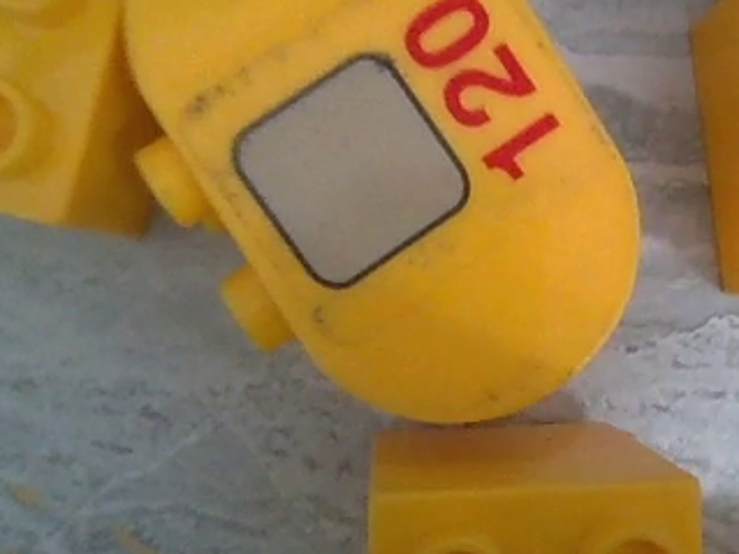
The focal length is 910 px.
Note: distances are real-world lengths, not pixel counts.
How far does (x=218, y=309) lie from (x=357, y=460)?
0.027m

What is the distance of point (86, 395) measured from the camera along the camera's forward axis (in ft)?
0.413

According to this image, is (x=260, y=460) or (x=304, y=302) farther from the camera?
(x=260, y=460)

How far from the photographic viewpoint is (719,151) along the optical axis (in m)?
0.117

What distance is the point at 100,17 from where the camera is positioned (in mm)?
98

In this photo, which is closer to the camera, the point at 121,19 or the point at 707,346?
the point at 121,19

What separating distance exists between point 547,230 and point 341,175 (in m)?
0.022

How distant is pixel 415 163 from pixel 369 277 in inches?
0.49

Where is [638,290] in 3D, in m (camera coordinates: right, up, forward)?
(0.038, -0.002, 0.123)

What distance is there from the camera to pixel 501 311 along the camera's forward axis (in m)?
0.092

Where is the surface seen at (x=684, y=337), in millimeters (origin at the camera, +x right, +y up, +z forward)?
(44, -8, 123)

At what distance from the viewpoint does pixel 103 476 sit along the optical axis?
0.126 meters

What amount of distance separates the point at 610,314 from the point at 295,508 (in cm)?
5.5

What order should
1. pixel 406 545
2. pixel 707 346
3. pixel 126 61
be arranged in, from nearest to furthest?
pixel 406 545
pixel 126 61
pixel 707 346

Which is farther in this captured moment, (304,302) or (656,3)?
(656,3)

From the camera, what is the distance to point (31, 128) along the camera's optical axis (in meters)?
0.094

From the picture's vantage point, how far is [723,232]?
0.120 m

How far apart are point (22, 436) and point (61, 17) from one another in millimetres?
57

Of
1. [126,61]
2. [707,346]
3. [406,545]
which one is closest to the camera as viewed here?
[406,545]

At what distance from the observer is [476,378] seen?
0.093 m

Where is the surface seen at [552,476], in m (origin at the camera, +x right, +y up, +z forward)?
(0.017, -0.019, 0.083)

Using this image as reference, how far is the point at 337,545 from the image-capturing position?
125mm

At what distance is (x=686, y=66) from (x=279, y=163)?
6.4 cm
